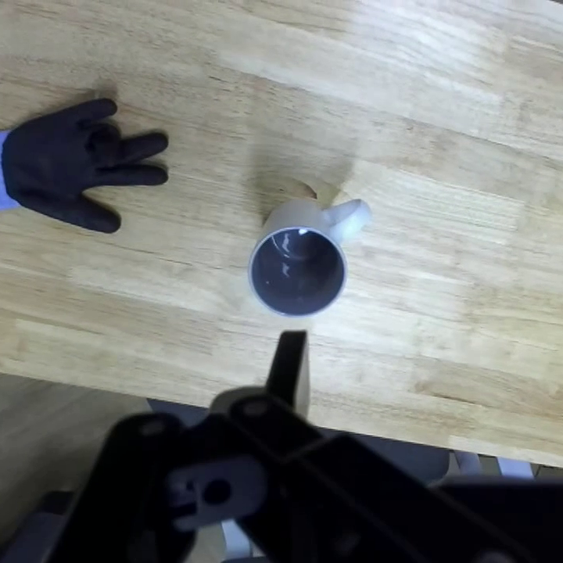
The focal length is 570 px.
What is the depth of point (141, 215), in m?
0.586
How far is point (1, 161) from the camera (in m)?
0.546
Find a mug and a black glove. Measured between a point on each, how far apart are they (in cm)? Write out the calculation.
Mug: at (297, 267), depth ≈ 58.8 cm
Black glove: at (68, 153), depth ≈ 54.0 cm
Difference in the image plane ≈ 23.5 cm
Depth difference = 58.8 - 54.0 = 4.8 cm
Distance = √(difference in the image plane² + depth difference²) = √(23.5² + 4.8²) = 24.0 cm
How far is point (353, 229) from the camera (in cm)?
50.4
